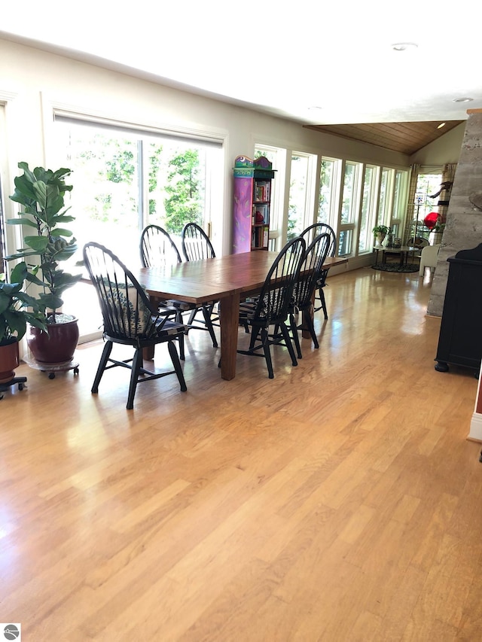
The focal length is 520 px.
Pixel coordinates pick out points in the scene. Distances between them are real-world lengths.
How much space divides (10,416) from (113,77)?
2840 mm

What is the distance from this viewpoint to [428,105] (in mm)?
5398

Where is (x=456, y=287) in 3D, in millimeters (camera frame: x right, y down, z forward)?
(1602, -247, 3867)

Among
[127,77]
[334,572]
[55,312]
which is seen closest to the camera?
[334,572]

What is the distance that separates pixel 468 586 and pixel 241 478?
104 centimetres

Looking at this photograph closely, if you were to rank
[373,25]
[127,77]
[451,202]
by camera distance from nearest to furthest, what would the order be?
[373,25]
[127,77]
[451,202]

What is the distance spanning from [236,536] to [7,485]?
3.55 feet

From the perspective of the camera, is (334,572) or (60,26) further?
(60,26)

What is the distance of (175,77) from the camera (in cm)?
440

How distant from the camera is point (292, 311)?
4109mm

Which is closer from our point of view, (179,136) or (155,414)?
(155,414)

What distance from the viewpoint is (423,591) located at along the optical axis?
1809 mm

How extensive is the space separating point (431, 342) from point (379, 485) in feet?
8.95

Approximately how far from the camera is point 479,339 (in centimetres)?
385

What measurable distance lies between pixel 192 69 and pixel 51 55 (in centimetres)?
104

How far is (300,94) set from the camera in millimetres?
4918

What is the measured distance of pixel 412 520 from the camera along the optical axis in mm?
2201

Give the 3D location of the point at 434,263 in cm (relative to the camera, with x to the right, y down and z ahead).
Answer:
(321, -96, 860)

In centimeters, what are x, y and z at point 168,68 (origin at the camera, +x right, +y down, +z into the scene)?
(-57, -199, 408)

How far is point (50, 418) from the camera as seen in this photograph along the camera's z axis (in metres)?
3.03

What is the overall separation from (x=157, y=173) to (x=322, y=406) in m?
2.99

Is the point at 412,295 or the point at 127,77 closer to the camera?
the point at 127,77

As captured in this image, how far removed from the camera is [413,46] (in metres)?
3.23
